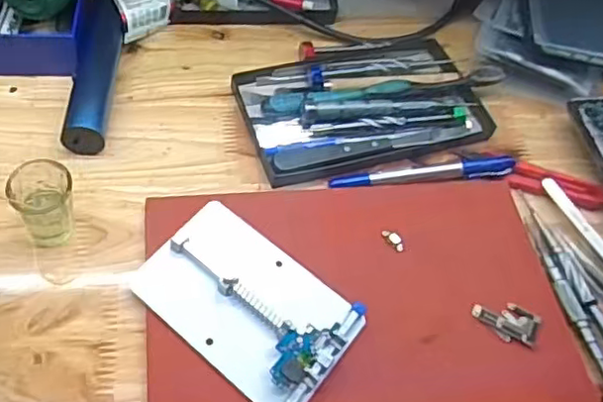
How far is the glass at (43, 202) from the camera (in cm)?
37.5
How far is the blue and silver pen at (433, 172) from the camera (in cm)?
42.2
